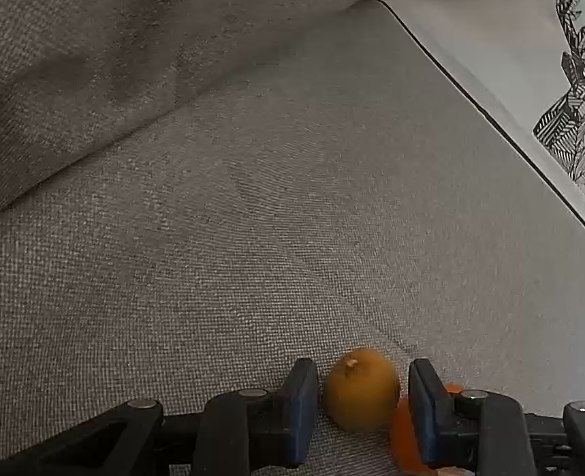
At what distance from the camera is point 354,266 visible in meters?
0.210

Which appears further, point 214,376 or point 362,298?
point 362,298

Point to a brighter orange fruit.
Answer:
(402, 449)

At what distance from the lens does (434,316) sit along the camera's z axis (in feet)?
0.724

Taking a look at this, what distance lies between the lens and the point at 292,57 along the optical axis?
0.235 meters

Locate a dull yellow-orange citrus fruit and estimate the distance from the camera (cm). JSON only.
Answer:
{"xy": [361, 398], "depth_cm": 16.2}

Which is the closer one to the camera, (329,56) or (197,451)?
(197,451)

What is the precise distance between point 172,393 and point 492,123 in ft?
0.931

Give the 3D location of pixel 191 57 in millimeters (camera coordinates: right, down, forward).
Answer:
(-34, -57, 154)

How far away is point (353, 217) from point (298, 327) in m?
0.061

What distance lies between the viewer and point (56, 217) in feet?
0.441

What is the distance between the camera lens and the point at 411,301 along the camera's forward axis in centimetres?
21.8

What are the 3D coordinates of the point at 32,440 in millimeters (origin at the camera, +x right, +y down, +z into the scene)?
(-72, 52, 116)

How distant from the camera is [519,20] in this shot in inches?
14.70

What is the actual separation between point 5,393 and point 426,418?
0.106m

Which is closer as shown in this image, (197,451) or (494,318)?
(197,451)

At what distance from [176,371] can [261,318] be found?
0.126ft

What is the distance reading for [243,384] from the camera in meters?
0.163

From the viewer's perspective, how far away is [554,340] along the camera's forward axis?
0.258 metres
